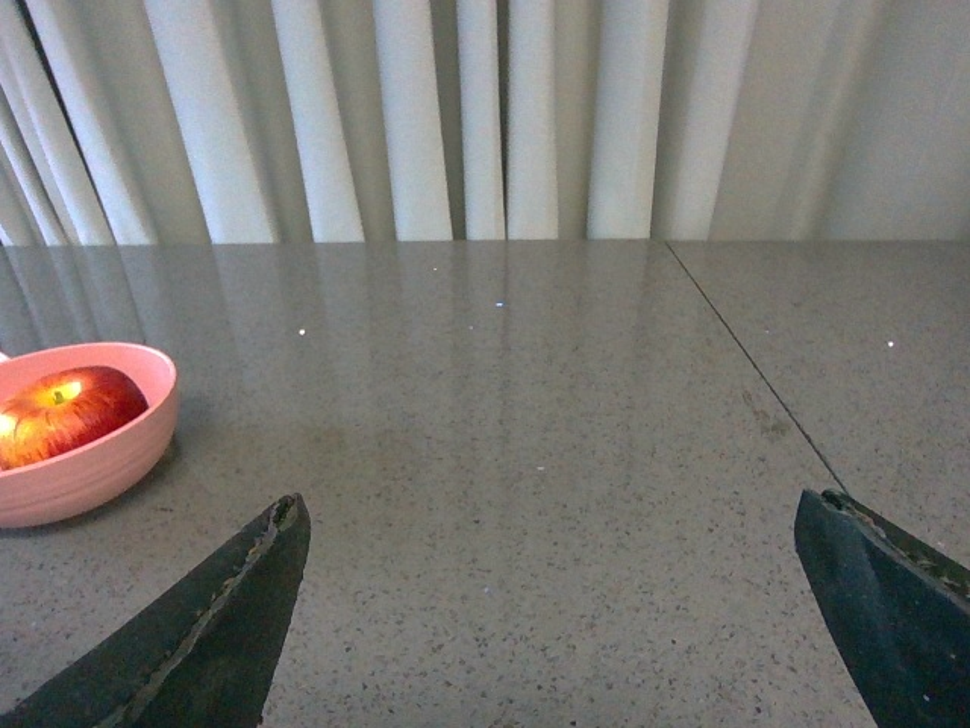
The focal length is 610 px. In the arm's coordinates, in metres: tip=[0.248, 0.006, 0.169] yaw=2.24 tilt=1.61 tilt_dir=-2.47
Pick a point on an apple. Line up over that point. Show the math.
Apple: pixel (68, 408)
Going straight down, the gripper lands: below the picture
Gap right in the picture ≈ -0.232 m
Gap up in the picture ≈ 0.191 m
Picture right, in the arm's axes = (cos(yaw), sin(yaw)) = (cos(2.24), sin(2.24)) = (-0.620, 0.784)
Picture up, in the arm's axes = (-sin(yaw), cos(yaw)) = (-0.784, -0.620)
Move = gap right × picture right + gap up × picture up = -0.232 × (-0.620, 0.784) + 0.191 × (-0.784, -0.620) = (-0.006, -0.300) m
New position = tip + move = (0.248, 0.006) + (-0.006, -0.300) = (0.242, -0.294) m
Distance to move = √((-0.006)² + (-0.300)²) = 0.300 m
Lined up before the move (within 0.02 m)? 0.300 ≥ 0.02, so no
